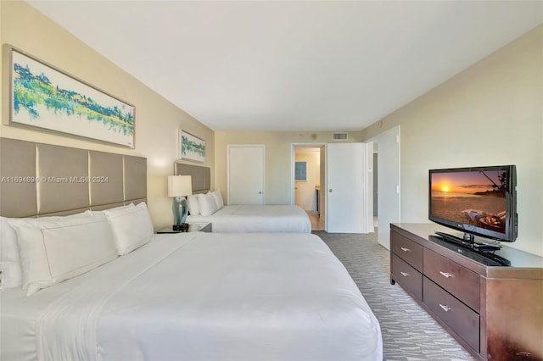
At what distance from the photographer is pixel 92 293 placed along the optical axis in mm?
1100

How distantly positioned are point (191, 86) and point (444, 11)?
2389mm

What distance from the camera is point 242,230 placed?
10.4ft

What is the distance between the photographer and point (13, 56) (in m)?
1.29

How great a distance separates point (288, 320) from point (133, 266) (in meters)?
1.11

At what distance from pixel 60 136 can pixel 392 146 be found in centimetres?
412

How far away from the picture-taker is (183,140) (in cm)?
350

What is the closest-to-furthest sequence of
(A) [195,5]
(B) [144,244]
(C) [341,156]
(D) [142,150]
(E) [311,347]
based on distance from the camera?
(E) [311,347] → (A) [195,5] → (B) [144,244] → (D) [142,150] → (C) [341,156]

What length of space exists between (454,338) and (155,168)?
3383 mm

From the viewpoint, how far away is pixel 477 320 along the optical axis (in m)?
1.43

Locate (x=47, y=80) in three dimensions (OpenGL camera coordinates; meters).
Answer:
(-1.51, 0.68, -1.46)

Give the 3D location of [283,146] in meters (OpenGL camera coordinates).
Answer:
(0.30, 0.83, -5.23)

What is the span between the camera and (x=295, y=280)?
1.26 m

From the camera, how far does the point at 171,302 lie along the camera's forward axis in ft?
3.42

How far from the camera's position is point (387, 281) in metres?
2.65

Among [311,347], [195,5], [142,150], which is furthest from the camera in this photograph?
[142,150]

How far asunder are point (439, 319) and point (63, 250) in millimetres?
2740

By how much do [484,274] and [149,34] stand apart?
9.39ft

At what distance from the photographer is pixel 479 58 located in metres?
1.99

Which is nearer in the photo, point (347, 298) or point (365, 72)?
point (347, 298)

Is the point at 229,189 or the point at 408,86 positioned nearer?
the point at 408,86

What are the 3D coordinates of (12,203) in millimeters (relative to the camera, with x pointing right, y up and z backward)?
(-1508, -136, -1257)

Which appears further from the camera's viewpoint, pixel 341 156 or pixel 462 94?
pixel 341 156
